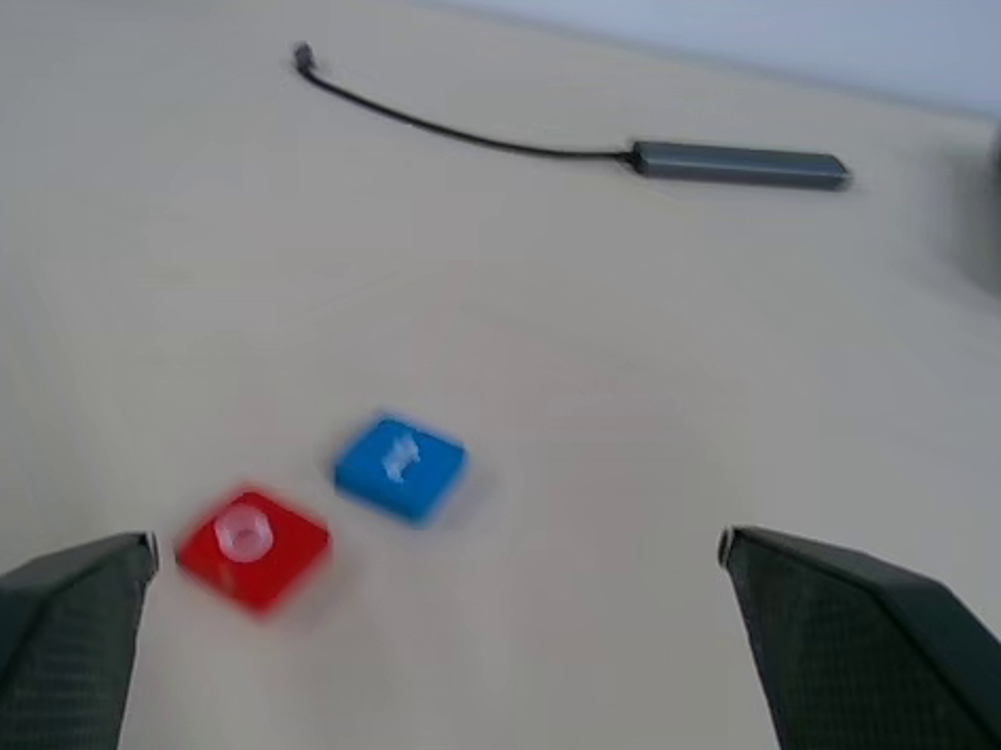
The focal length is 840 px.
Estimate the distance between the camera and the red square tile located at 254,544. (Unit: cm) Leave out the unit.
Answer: 24.1
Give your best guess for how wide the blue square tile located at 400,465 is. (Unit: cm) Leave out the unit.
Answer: 3.4
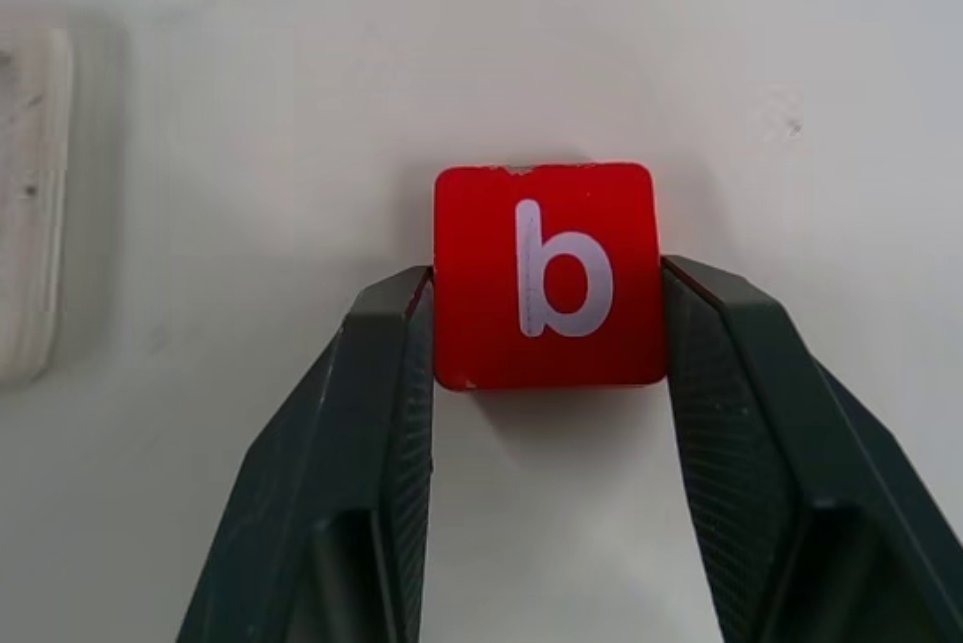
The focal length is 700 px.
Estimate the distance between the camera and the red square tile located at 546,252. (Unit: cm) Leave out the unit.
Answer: 9.8
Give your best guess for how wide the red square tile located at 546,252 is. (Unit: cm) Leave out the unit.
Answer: 3.1
